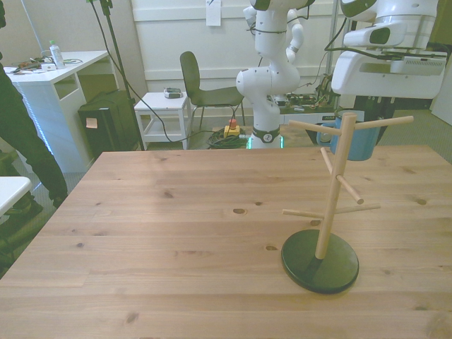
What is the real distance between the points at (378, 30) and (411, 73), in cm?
10.9
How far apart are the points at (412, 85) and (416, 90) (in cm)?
1.4
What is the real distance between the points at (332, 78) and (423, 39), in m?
0.14
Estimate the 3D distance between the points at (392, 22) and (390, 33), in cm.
2.2
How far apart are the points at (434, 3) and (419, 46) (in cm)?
6.3
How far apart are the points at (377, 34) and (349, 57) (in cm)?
4.9
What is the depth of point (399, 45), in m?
0.45
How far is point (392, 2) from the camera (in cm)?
44.4
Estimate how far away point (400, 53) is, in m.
0.46
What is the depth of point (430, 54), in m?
0.48
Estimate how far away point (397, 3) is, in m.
0.44
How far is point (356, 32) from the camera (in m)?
0.46
